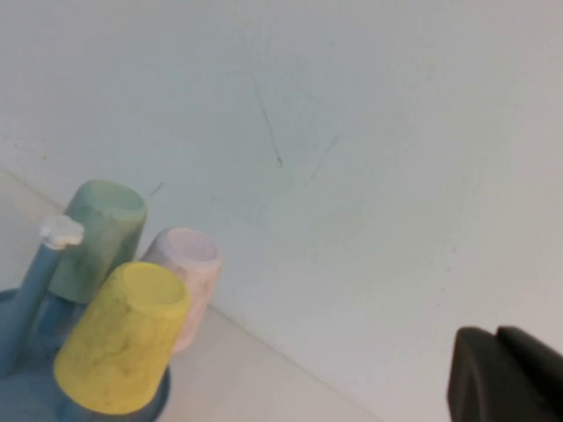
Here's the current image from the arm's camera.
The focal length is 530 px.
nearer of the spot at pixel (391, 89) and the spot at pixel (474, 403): The spot at pixel (474, 403).
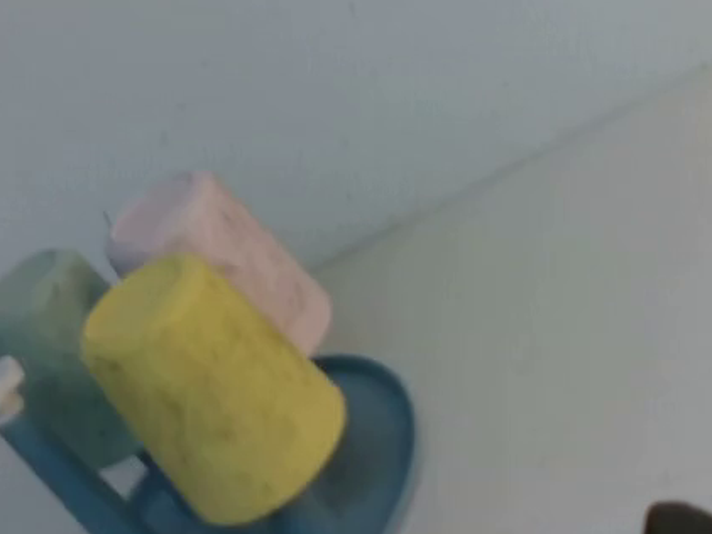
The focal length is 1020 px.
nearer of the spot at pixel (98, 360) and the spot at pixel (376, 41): The spot at pixel (98, 360).
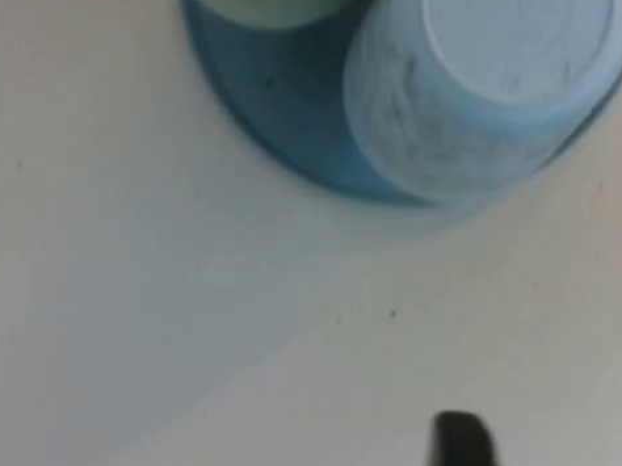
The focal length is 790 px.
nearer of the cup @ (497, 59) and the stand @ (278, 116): The cup.
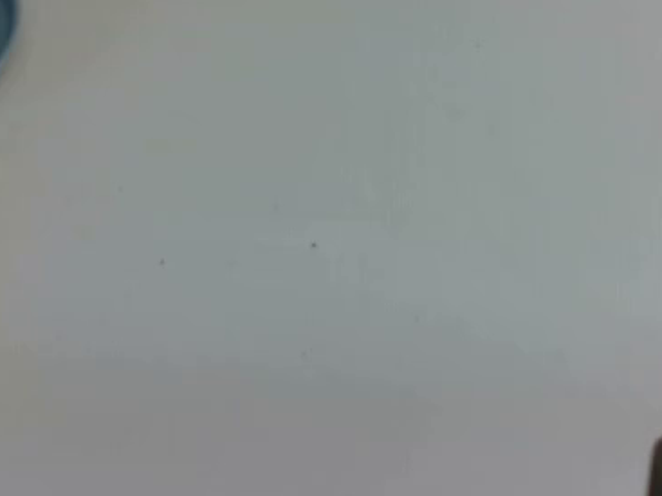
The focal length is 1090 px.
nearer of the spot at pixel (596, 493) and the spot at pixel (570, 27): The spot at pixel (596, 493).
